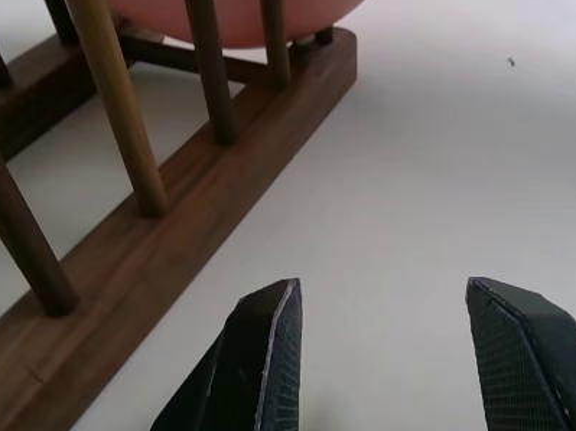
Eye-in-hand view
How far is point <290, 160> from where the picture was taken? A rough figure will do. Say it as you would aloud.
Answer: Twenty-two centimetres
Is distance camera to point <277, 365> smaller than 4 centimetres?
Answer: No
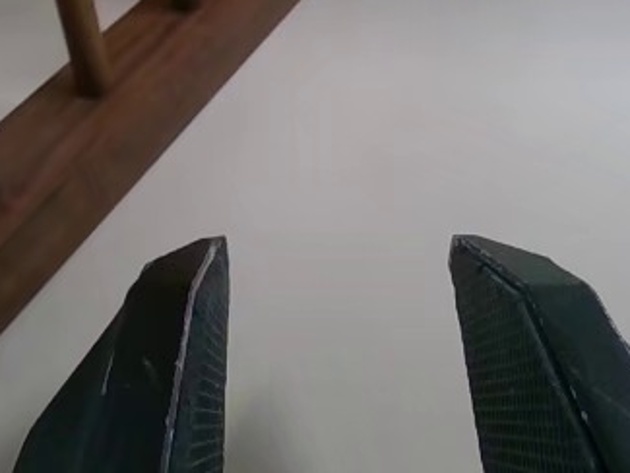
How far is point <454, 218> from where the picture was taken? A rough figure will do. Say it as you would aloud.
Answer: Seventeen centimetres
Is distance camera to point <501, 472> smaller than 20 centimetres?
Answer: Yes
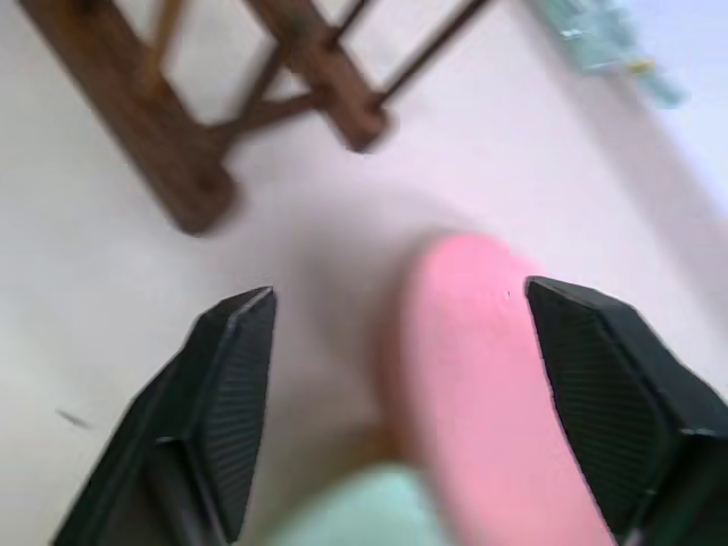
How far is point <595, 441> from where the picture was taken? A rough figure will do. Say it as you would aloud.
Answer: Seven centimetres
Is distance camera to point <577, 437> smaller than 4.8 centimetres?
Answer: No
